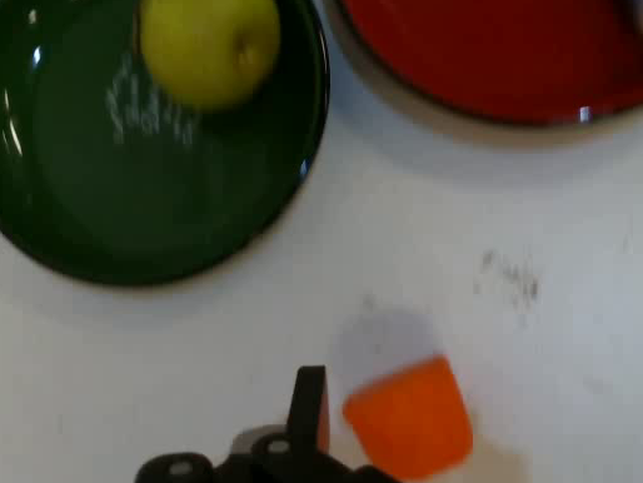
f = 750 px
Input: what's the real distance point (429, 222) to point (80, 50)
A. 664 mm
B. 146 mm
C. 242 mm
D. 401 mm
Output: C
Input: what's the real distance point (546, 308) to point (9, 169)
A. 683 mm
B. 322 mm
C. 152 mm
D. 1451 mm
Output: B
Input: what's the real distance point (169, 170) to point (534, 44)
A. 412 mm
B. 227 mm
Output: B
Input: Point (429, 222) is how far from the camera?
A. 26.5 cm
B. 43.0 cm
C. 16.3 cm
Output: B
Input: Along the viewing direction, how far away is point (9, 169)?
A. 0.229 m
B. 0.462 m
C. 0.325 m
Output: B
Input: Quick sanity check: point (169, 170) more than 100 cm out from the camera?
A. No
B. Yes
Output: A
